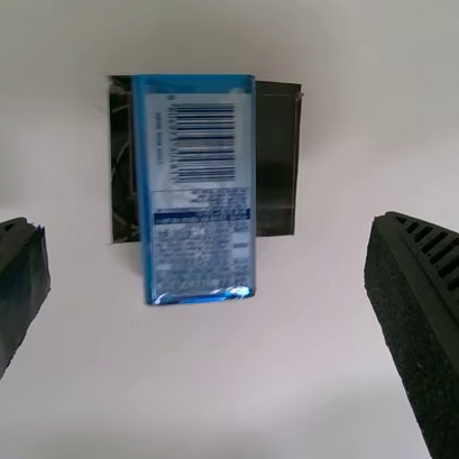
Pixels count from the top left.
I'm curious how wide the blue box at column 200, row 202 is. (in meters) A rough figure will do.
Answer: 0.04 meters
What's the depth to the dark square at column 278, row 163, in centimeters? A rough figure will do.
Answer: 17 centimeters
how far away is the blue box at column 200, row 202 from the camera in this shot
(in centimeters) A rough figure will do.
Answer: 14 centimeters
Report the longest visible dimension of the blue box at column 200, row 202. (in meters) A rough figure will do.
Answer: 0.07 meters
